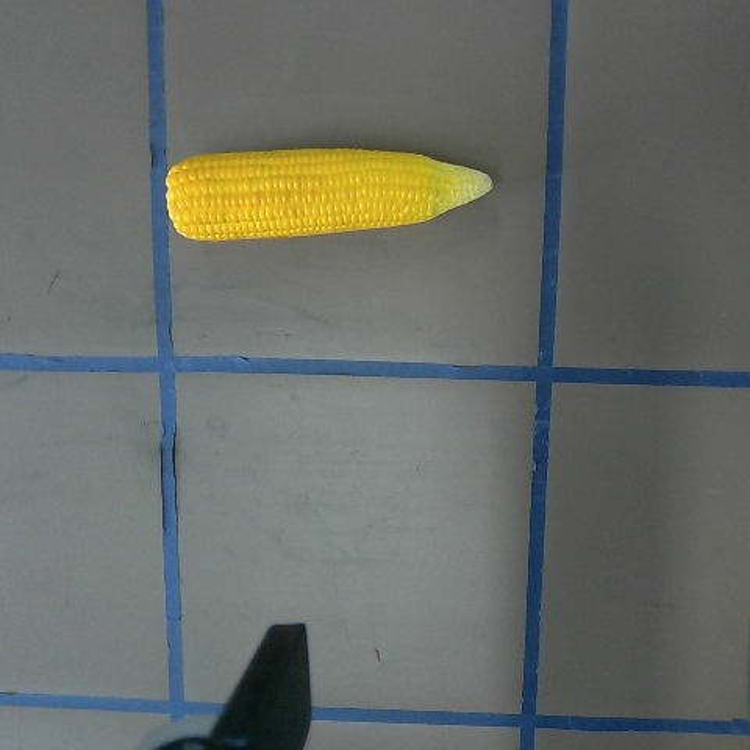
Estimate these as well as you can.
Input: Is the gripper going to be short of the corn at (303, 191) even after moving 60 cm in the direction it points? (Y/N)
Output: N.
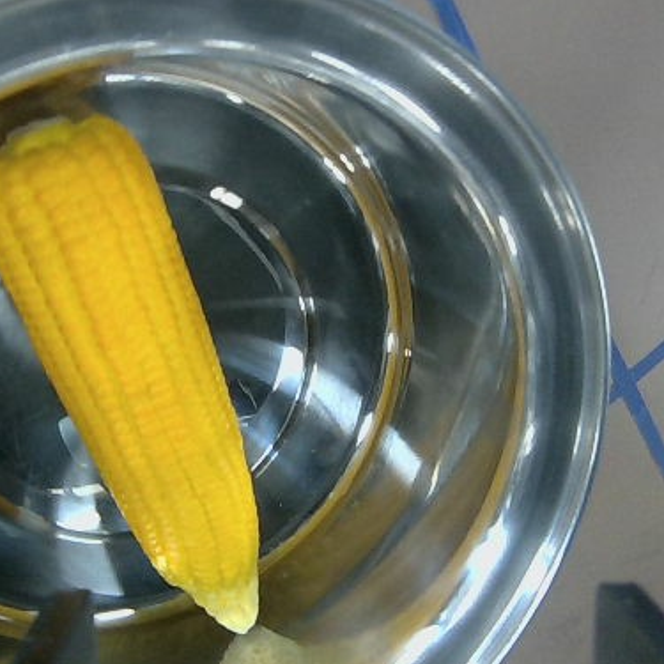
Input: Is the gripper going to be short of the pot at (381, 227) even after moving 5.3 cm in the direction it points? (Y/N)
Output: Y.
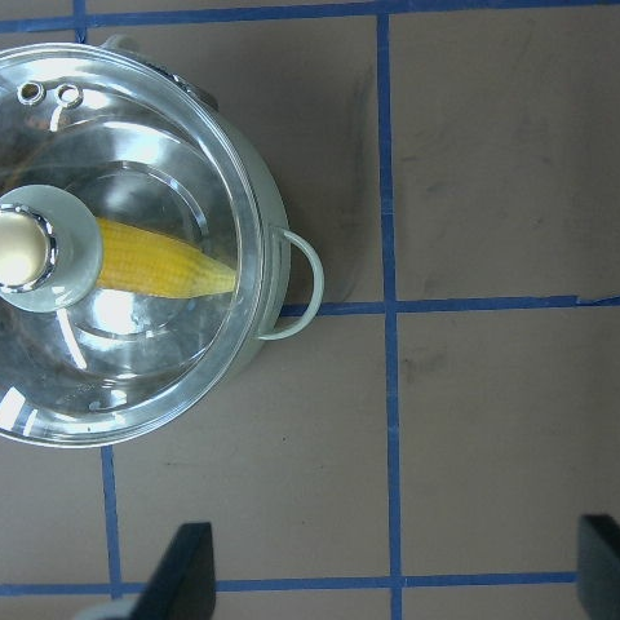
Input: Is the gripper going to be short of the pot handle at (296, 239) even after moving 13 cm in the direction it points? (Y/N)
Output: Y.
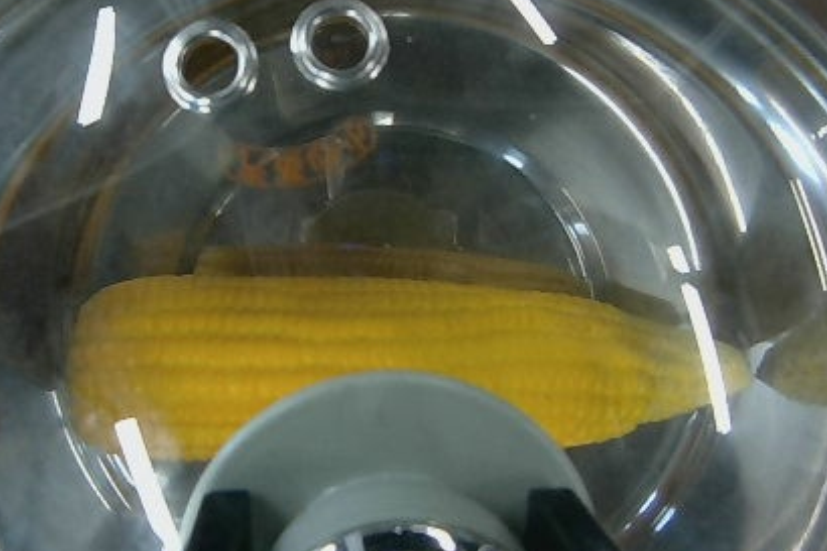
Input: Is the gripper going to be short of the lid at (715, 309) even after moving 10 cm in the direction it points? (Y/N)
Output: N.
